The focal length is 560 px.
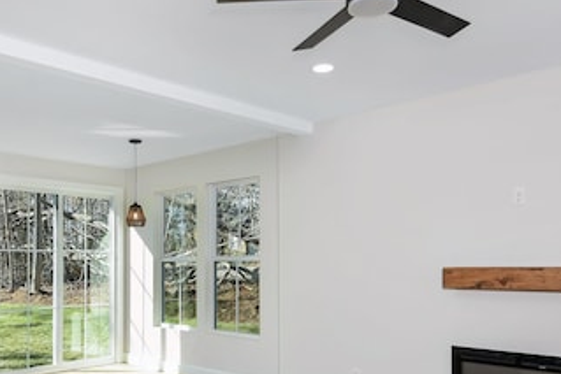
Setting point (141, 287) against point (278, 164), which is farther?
point (141, 287)

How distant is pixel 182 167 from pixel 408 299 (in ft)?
11.0

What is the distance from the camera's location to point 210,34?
329cm

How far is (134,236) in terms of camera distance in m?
7.31

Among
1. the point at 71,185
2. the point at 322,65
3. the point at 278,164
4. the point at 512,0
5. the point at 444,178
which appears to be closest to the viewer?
the point at 512,0

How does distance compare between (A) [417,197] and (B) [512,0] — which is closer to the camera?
(B) [512,0]

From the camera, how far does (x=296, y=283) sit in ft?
17.8

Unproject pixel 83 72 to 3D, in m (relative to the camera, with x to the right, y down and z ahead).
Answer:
(-1.28, -0.73, 3.60)

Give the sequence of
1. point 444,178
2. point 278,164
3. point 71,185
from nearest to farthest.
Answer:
point 444,178 → point 278,164 → point 71,185

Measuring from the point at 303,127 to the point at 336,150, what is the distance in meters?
0.37

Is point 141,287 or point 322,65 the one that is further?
point 141,287

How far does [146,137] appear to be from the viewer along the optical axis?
5795 millimetres

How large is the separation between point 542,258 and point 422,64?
157 centimetres

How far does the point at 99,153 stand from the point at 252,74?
3.16m

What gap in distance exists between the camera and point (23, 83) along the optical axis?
3959 millimetres

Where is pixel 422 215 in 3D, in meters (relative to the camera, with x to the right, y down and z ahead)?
(1.12, 0.24, 4.64)

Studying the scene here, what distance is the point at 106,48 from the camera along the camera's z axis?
11.3ft

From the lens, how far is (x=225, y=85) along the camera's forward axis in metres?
4.24

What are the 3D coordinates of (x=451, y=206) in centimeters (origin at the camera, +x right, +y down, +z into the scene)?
(130, 17, 451)

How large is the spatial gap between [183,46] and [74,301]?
454 centimetres

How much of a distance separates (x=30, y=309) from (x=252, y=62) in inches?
175

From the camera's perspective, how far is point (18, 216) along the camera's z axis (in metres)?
6.40

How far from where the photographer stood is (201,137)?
5.88m
